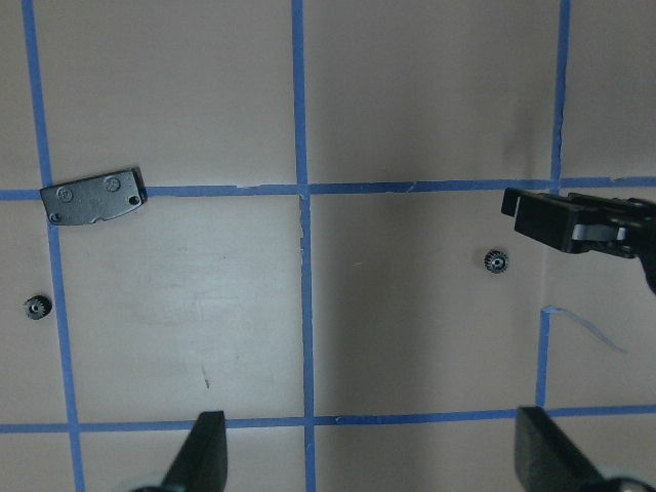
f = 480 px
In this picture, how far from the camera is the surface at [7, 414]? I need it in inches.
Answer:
It's 19.0 in away.
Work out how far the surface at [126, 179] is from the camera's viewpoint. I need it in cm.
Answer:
43.8 cm, roughly.
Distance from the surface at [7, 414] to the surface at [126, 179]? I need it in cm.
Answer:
It comes to 27.6 cm.
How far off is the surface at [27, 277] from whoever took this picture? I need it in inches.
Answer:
Close to 18.1 in.
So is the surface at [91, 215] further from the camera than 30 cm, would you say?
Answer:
Yes.
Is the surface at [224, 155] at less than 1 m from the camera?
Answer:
Yes.
